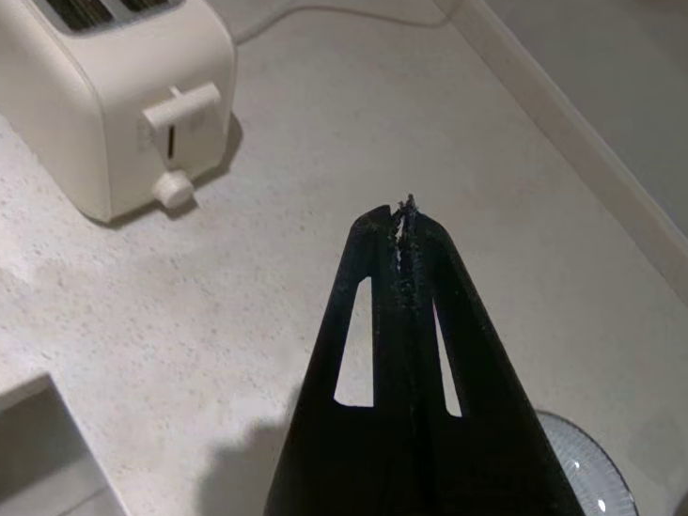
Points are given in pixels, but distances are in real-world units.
Distance between the point at x=82, y=390 and the point at x=273, y=226 please
8.2 inches
Distance between the point at x=261, y=215 and the point at x=622, y=8 please
16.5 inches
Distance between the point at x=341, y=89 and the point at x=534, y=382 please
14.0 inches
How far does the camera sit from the point at x=261, y=215?
21.5 inches
I'm trying to figure out if the point at x=341, y=89 or the point at x=534, y=382 is closer to the camera. Which?
The point at x=534, y=382
Tell me which of the point at x=82, y=390 and the point at x=273, y=226 sits nearer to the lens.
The point at x=82, y=390
At what distance from the camera does the point at x=572, y=318 appear?
23.8 inches
Check: the point at x=622, y=8 nearer than 33 inches to camera?
Yes
